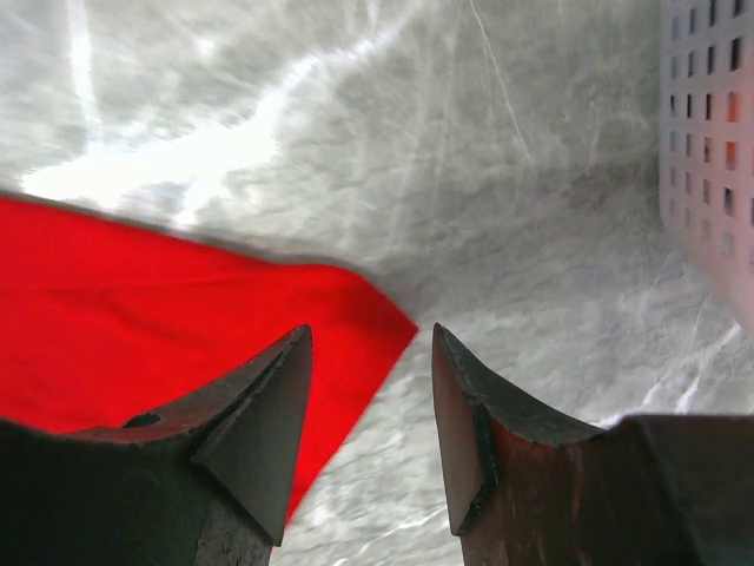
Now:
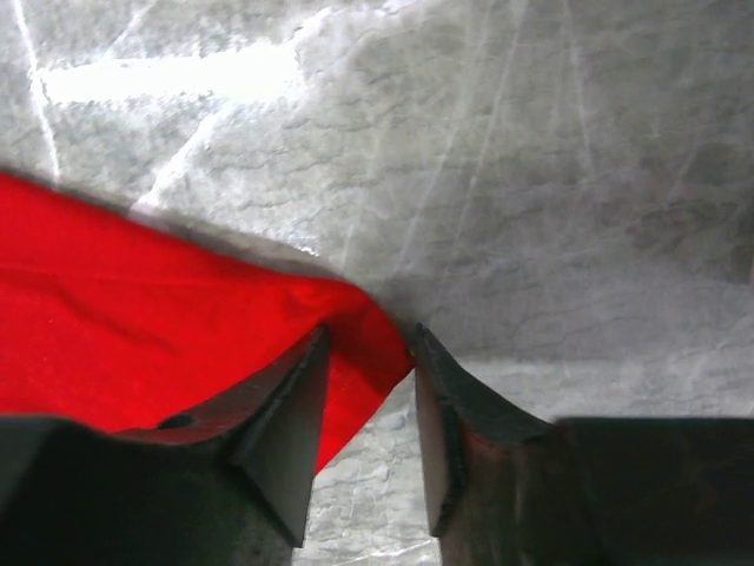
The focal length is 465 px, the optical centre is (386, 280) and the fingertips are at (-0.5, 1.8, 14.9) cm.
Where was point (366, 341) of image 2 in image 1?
[369, 317]
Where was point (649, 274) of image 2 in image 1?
[587, 228]
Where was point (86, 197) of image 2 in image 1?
[133, 222]
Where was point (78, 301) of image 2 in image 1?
[126, 312]
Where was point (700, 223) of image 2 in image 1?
[616, 182]
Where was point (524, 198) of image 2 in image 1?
[478, 179]
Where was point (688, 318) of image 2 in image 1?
[626, 261]
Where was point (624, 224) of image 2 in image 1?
[559, 190]
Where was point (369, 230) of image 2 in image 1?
[362, 220]
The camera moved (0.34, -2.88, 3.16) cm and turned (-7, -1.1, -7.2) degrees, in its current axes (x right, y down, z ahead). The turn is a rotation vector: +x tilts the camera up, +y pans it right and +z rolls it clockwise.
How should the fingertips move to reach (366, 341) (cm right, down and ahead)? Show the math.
Match in image 1: (369, 317)
Lens distortion: small
Without the rotation = (369, 317) rotated by (7, 1.1, 7.2) degrees = (377, 258)
Parallax in y = 258 − 341 = -83 px
Pixels from centre = 258 − 280 = -22 px
Depth = (focal length × move down − pixels from centre × move ahead) / parallax = (465 × (-2.88) − (-22) × 3.16) / (-83) = (-1339.2 − (-69.52)) / (-83) = -1269.68 / (-83) = 15.3 cm
Right of the camera = (x − centre x) × depth / focal length = (366 − 386) × 15.3 / 465 = -0.7 cm
Down from the camera = (y − centre y) × depth / focal length = (341 − 280) × 15.3 / 465 = 2.0 cm
Offset = (right, down, depth) − fingertips = (-0.7, 2.0, 15.3) − (-0.5, 1.8, 14.9) = (-0.2, 0.2, 0.4) cm
Between the fingers? yes
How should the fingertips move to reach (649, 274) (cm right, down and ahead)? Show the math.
Match in image 1: (587, 228)
Lens distortion: small
Without the rotation = (587, 228) rotated by (7, 1.1, 7.2) degrees = (610, 196)
Parallax in y = 196 − 274 = -78 px
Pixels from centre = 196 − 280 = -84 px
Depth = (focal length × move down − pixels from centre × move ahead) / parallax = (465 × (-2.88) − (-84) × 3.16) / (-78) = (-1339.2 − (-265.44)) / (-78) = -1073.76 / (-78) = 13.8 cm
Right of the camera = (x − centre x) × depth / focal length = (649 − 386) × 13.8 / 465 = 7.8 cm
Down from the camera = (y − centre y) × depth / focal length = (274 − 280) × 13.8 / 465 = -0.2 cm
Offset = (right, down, depth) − fingertips = (7.8, -0.2, 13.8) − (-0.5, 1.8, 14.9) = (8.3, -2.0, -1.1) cm
Between the fingers? no
